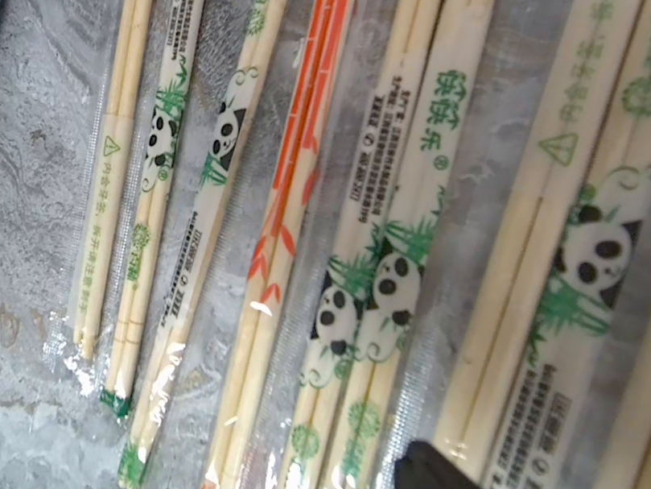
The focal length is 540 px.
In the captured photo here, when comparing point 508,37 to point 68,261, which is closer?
point 508,37

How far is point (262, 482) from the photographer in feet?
0.56

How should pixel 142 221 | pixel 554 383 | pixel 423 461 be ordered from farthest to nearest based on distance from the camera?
1. pixel 142 221
2. pixel 554 383
3. pixel 423 461

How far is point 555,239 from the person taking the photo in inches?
5.72

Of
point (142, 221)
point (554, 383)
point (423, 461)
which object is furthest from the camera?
point (142, 221)

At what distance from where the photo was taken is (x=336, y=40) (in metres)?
0.15

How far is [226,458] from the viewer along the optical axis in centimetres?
16.9

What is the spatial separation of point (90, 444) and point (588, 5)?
0.19 metres

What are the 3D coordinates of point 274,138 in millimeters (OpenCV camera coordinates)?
(-16, -30, 168)

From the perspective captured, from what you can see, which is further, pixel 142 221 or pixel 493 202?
pixel 142 221

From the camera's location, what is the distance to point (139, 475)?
0.586 ft

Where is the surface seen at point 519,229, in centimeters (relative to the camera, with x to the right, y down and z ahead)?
(4.2, -0.4, 14.7)

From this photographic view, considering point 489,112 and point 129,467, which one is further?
point 129,467

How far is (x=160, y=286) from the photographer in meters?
0.18

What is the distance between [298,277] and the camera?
164 millimetres

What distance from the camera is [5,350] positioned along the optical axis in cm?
20.2

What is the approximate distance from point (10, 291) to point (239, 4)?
0.459 ft

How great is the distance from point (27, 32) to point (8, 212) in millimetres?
72

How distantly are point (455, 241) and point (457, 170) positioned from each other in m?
0.02

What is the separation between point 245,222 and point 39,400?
0.11 metres

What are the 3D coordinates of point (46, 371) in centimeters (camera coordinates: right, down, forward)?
(-10.6, 4.8, 19.5)

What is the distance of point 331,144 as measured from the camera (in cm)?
16.2

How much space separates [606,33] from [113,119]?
0.14 m
